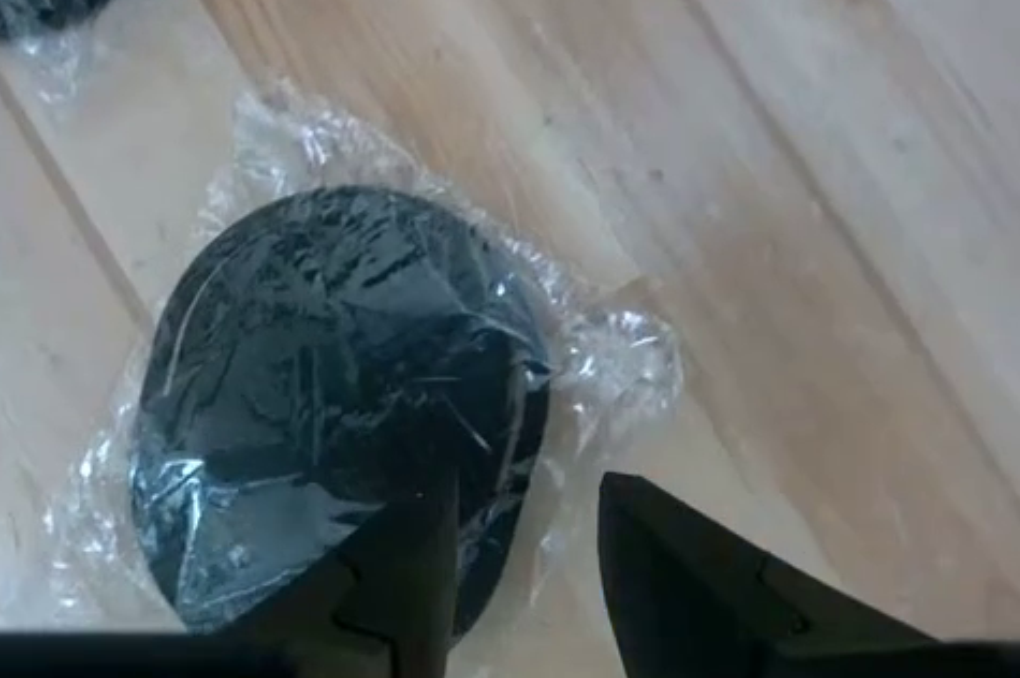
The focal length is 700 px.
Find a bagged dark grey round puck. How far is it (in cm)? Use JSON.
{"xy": [344, 382], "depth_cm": 12.9}
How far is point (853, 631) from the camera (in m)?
0.059
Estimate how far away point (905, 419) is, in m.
0.127
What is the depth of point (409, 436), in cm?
12.8
